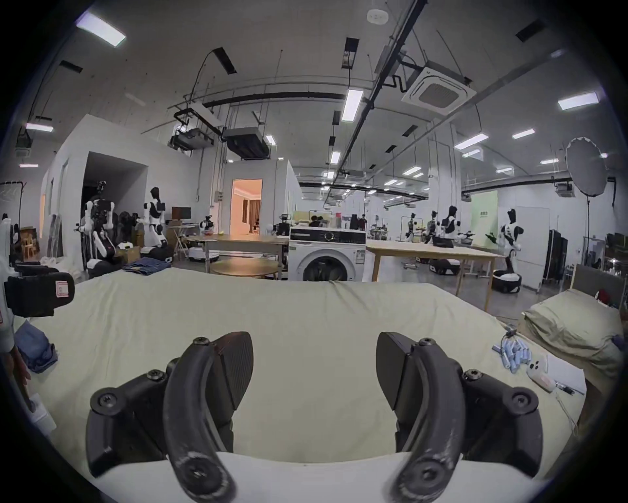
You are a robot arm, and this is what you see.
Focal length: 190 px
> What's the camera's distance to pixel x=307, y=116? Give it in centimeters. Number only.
598.4
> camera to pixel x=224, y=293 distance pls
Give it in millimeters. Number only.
723
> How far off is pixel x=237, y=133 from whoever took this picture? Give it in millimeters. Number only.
4311
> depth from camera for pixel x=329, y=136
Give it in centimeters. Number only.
759.2
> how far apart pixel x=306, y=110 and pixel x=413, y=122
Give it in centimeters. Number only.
415.8
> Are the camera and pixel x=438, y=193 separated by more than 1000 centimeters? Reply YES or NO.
NO
